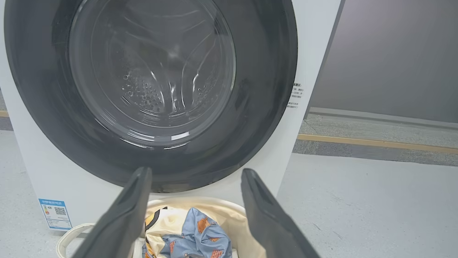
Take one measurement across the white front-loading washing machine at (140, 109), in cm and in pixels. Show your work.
True size ≈ 60.1 cm
Edge pixels: (8, 109), (306, 109)
Size in the image = 306 − 8 = 298 px
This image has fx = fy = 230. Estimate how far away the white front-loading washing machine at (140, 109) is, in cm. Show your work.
Depth = focal length × true size / size in the image = 230 × 60.1 / 298 = 46.4 cm
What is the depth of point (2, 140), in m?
1.10
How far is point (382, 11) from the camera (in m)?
1.21
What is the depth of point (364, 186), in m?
1.03
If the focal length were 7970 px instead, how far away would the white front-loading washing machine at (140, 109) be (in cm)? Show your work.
Depth = focal length × true size / size in the image = 7970 × 60.1 / 298 = 1607.4 cm
